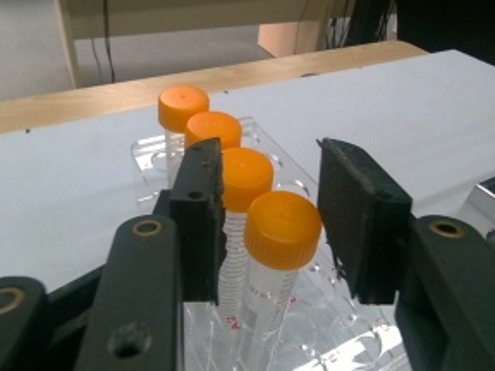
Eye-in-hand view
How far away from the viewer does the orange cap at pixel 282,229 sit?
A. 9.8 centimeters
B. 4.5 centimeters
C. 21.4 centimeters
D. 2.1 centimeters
A
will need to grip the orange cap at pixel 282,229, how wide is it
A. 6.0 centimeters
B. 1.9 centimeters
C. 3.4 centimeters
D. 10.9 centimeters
B
